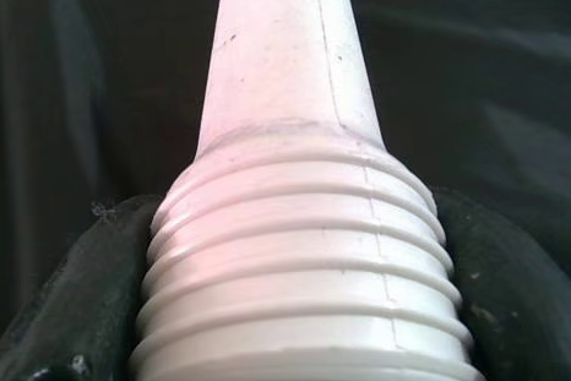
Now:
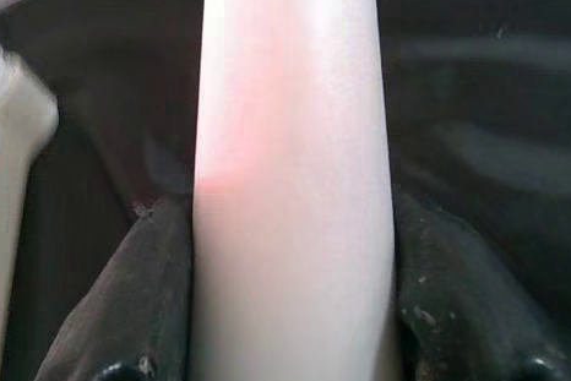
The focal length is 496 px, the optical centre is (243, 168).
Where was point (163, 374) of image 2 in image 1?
on the gripper
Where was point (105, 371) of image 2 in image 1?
on the gripper
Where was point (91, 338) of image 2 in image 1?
on the gripper
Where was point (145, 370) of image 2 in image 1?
on the gripper
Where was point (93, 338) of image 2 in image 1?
on the gripper
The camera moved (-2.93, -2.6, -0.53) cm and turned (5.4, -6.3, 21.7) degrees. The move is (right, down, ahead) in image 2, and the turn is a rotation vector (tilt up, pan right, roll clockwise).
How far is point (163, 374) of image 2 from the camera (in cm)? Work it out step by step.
Same point in image 1: it moves with the camera, so can't triangulate
Estimated depth: about 6.2 cm
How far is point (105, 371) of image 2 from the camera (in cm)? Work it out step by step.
Same point in image 1: it moves with the camera, so can't triangulate
Estimated depth: about 5.7 cm
